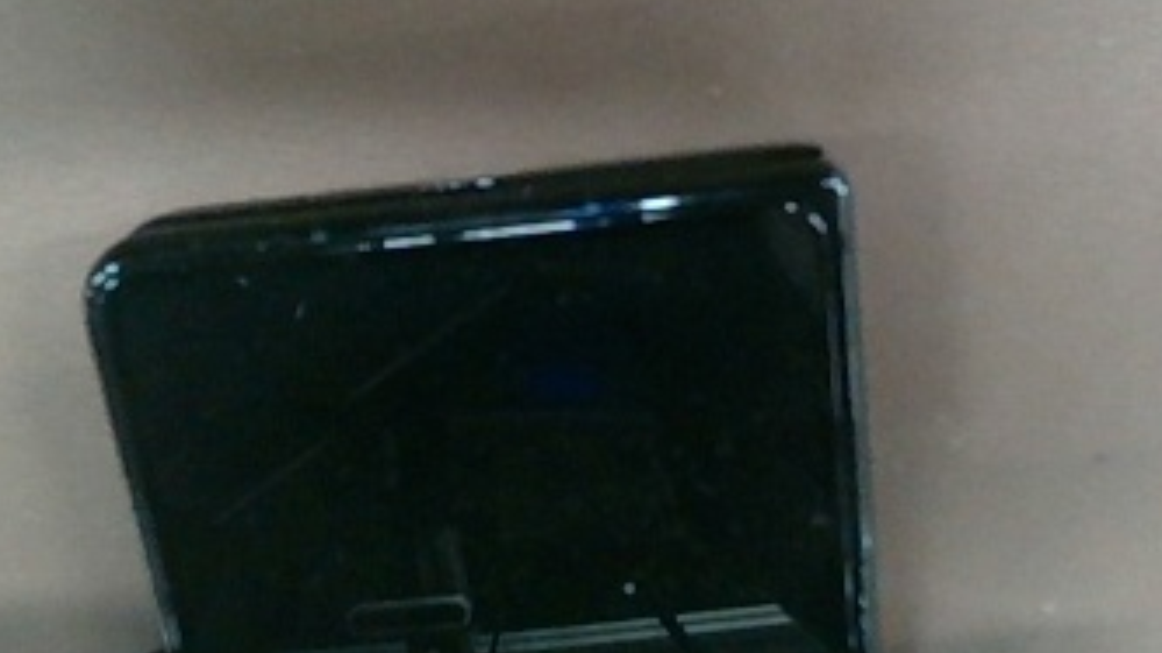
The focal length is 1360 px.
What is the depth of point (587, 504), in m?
0.13
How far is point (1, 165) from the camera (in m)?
0.13
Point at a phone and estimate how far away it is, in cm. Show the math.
Pixel: (490, 459)
Edges: (167, 637), (871, 596)
Size in pixels = √((871 - 167)² + (637 - 596)²) = 705 px
True size ≈ 6.9 cm
Depth = focal length × true size / size in pixels = 1360 × 6.9 / 705 = 13.3 cm
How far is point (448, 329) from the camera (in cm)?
12.3
